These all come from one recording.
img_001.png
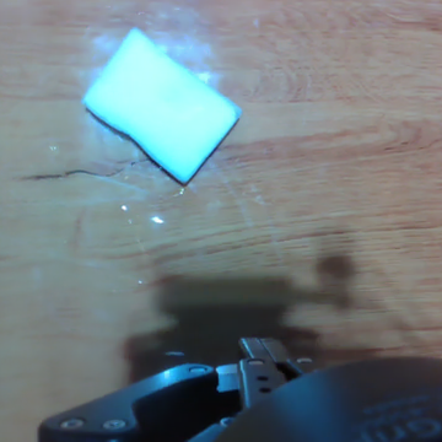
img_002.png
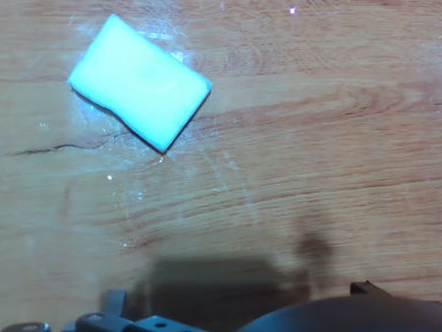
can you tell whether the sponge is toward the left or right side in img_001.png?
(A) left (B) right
A

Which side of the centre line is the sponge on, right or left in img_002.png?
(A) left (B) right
A

